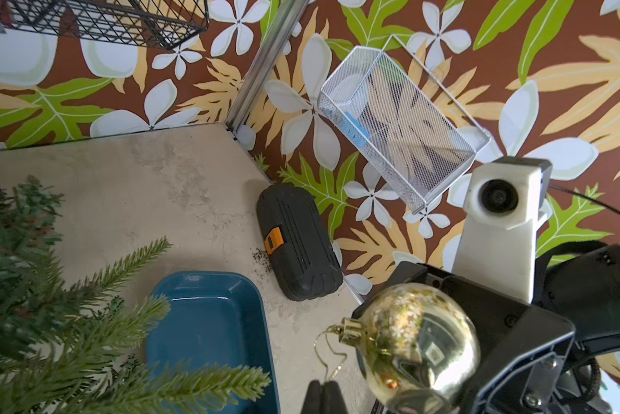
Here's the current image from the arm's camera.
Prompt: Scanned at equal distance, which of the gold ornament or the black case located at column 304, row 260 would fill fewer pixels of a time-of-flight sensor's image?
Response: the gold ornament

Prompt: Which side of the dark blue tray located at column 213, row 328 do I nudge, left or right, so it ends up farther from the middle of the image?
Response: right

Prompt: Along a one-metre shelf, which could you line up fewer of, end to end: the gold ornament or the black case located at column 304, row 260?
Response: the black case

